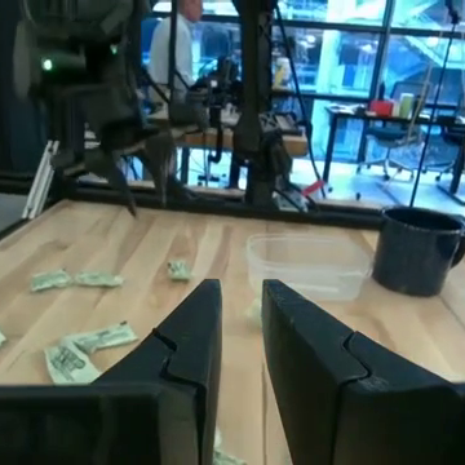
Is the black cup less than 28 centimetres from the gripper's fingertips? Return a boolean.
False

